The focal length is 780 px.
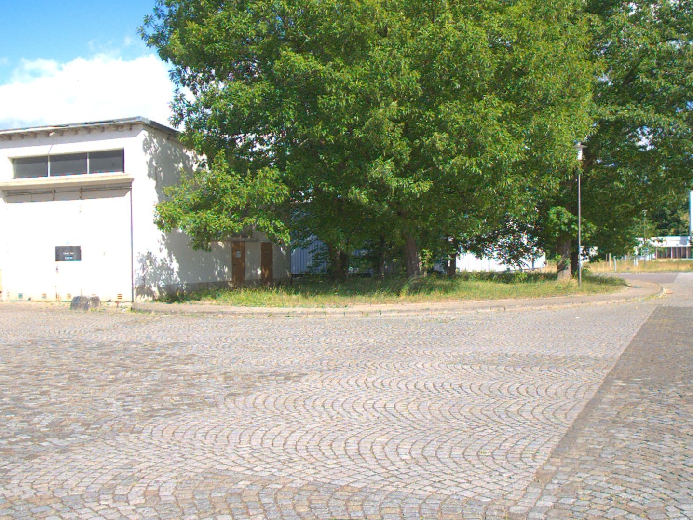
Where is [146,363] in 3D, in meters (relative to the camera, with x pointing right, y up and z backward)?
(-2.96, -1.47, -11.64)

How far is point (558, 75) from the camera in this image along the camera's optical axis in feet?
72.4

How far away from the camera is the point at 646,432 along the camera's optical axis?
21.4 ft

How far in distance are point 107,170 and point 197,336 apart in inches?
481

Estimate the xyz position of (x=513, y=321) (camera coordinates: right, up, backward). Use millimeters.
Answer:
(3840, -1339, -17819)

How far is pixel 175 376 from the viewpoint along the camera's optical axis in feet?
33.7

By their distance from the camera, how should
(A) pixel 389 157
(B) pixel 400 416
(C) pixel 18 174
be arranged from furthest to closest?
(C) pixel 18 174 → (A) pixel 389 157 → (B) pixel 400 416

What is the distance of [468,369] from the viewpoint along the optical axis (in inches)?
409

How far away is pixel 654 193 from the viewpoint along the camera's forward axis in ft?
106

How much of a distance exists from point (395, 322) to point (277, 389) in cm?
927

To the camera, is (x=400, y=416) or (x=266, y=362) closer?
(x=400, y=416)

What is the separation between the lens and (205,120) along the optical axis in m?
23.1

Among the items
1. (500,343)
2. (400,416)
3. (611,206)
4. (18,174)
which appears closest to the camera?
(400,416)

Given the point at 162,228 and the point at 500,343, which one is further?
the point at 162,228

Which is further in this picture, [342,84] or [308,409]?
[342,84]

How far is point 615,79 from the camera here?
112ft

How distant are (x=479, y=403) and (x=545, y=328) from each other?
798 centimetres

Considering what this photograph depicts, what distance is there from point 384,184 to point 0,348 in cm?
1172

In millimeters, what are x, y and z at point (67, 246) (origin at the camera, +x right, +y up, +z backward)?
(-9412, 433, -26614)

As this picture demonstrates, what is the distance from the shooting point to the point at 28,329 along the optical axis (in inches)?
732

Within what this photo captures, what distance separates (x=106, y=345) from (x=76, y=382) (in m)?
4.36

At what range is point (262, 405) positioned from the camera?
8.11 m

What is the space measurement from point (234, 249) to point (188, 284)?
315 cm
